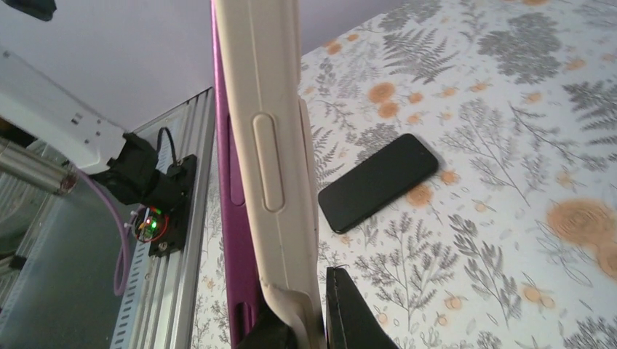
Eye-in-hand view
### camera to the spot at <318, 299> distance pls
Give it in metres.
In this image, the depth of the spot at <318, 299> is roughly 0.067 metres.

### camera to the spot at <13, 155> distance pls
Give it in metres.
In this image, the depth of the spot at <13, 155> is roughly 0.731 metres.

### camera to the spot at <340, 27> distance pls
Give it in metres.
In this image, the depth of the spot at <340, 27> is roughly 0.626 metres.

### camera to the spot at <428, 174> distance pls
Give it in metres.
In this image, the depth of the spot at <428, 174> is roughly 0.356 metres.

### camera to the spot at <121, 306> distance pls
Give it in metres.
In this image, the depth of the spot at <121, 306> is roughly 0.486 metres.

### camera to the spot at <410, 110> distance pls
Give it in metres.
In this image, the depth of the spot at <410, 110> is roughly 0.424 metres.

